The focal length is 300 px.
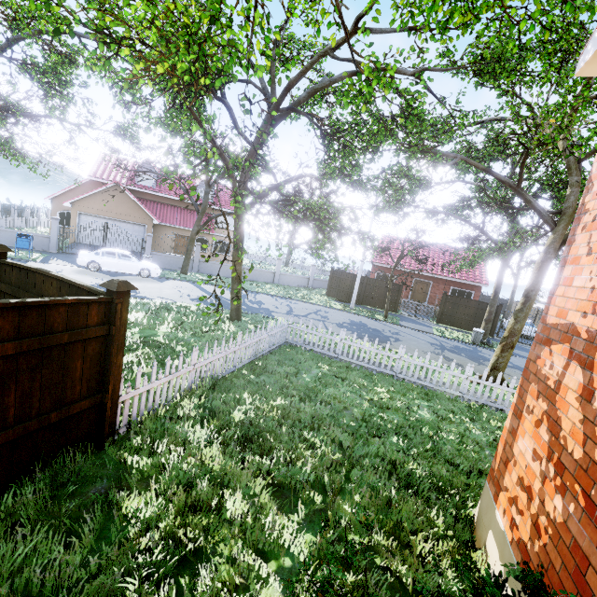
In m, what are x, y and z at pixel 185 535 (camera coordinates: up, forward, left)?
(-2.75, 3.46, 1.31)

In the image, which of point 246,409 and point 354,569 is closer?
point 354,569

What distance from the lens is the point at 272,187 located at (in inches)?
451

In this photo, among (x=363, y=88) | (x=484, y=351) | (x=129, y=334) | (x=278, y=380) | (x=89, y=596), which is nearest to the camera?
(x=89, y=596)

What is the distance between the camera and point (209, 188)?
22.2m

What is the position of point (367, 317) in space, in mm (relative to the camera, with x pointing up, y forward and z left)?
(-1354, 21141, -4856)

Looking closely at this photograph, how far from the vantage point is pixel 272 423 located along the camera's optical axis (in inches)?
215

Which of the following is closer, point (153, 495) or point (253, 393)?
point (153, 495)

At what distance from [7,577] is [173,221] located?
32070 mm

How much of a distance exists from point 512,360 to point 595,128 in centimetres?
1268

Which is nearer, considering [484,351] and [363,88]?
[363,88]

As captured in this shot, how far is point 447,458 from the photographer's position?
573 cm

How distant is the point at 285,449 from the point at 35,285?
483 centimetres

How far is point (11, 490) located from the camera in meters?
3.48

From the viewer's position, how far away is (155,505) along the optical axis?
137 inches

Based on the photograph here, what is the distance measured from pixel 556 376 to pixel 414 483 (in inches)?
115

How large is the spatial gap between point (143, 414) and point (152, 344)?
3.66 metres

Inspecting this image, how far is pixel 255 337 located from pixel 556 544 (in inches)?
276

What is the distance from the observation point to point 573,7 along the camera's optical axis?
168 inches

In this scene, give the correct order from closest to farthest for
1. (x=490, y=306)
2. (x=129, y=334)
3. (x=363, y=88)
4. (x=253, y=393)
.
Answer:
(x=363, y=88), (x=253, y=393), (x=129, y=334), (x=490, y=306)

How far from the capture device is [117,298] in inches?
160

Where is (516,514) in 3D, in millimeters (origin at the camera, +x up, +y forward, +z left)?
(-2396, 3312, -2417)

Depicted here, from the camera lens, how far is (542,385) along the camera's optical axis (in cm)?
346
